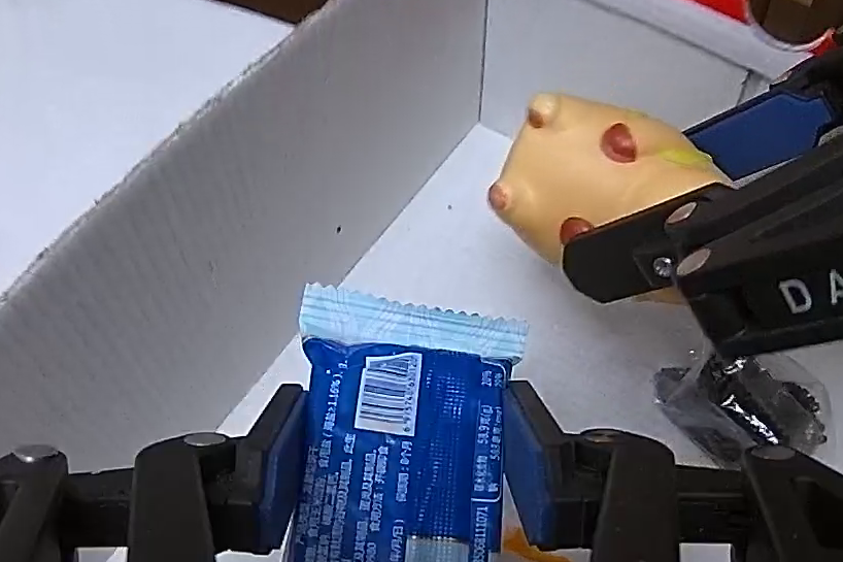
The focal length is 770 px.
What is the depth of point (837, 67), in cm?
17.2
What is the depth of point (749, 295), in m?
0.12
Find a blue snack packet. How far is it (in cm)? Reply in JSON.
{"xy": [397, 529], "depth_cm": 13.3}
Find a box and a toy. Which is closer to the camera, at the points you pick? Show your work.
Box: pixel (350, 157), depth ≈ 24.6 cm
Toy: pixel (585, 161), depth ≈ 19.1 cm
Comparison: 19.1 < 24.6
Closer to the camera: toy
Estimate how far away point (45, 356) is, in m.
0.16
